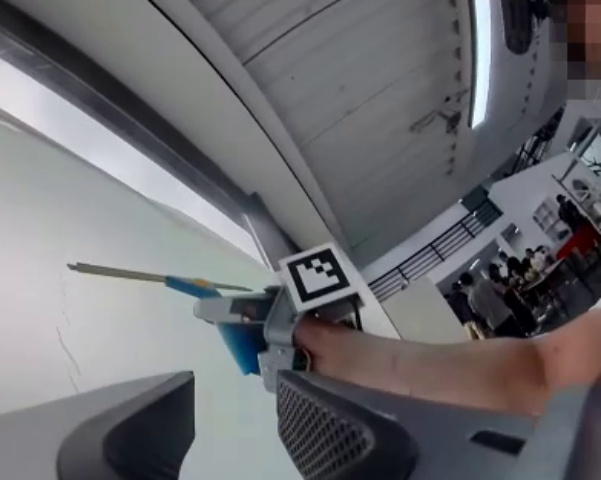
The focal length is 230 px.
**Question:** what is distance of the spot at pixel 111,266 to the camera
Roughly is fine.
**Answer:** 266 millimetres

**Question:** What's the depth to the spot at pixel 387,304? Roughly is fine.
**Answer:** 1746 millimetres

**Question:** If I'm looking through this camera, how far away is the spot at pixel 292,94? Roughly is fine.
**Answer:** 1334 millimetres

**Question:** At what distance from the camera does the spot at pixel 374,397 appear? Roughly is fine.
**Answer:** 67 millimetres

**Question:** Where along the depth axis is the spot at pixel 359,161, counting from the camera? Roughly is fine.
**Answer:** 2063 millimetres

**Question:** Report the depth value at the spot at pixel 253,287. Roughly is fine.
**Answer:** 717 millimetres

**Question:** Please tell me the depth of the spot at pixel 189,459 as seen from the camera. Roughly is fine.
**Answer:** 186 millimetres

